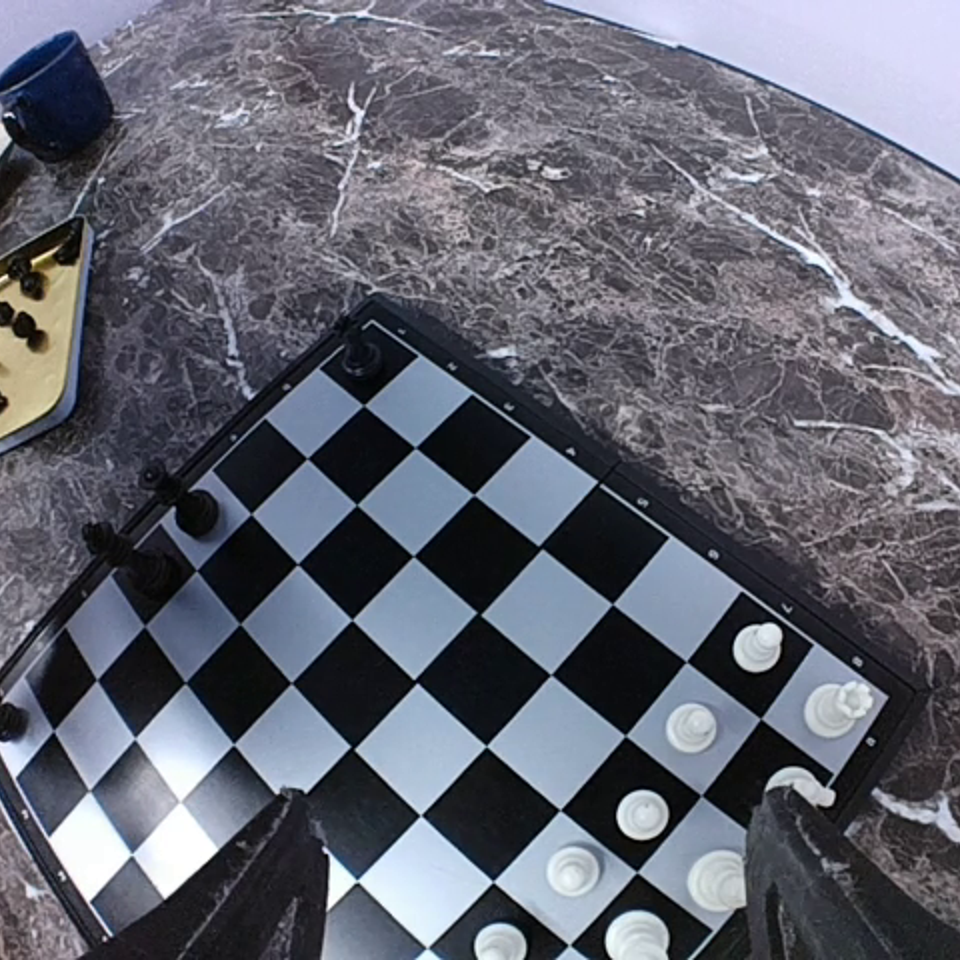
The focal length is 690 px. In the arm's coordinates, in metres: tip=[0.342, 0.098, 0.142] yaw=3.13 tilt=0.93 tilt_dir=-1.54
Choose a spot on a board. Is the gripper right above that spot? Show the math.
Board: pixel (443, 621)
Where the gripper would land: (561, 820)
Error right in the picture: about -0.040 m
Error up in the picture: about 0.067 m
Picture right, in the arm's axes = (cos(yaw), sin(yaw)) = (cos(3.13), sin(3.13)) = (-1.000, 0.012)
Picture up, in the arm's axes = (-sin(yaw), cos(yaw)) = (-0.012, -1.000)
Move = error right * picture right + error up * picture up = -0.040 * (-1.000, 0.012) + 0.067 * (-0.012, -1.000) = (0.039, -0.067) m
Target = tip + move = (0.342, 0.098) + (0.039, -0.067) = (0.381, 0.031) m
Length of the move = sqrt(0.039^2 + (-0.067)^2) = 0.078 m
Lined up (within 0.02 m)? 0.078 >= 0.02, so no
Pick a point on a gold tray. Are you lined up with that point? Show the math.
Gold tray: pixel (35, 379)
Where the gripper would land: (561, 820)
Error right in the picture: about -0.302 m
Error up in the picture: about 0.209 m
Picture right, in the arm's axes = (cos(yaw), sin(yaw)) = (cos(3.13), sin(3.13)) = (-1.000, 0.012)
Picture up, in the arm's axes = (-sin(yaw), cos(yaw)) = (-0.012, -1.000)
Move = error right * picture right + error up * picture up = -0.302 * (-1.000, 0.012) + 0.209 * (-0.012, -1.000) = (0.299, -0.213) m
Target = tip + move = (0.342, 0.098) + (0.299, -0.213) = (0.641, -0.115) m
Length of the move = sqrt(0.299^2 + (-0.213)^2) = 0.367 m
Lined up (within 0.02 m)? 0.367 >= 0.02, so no
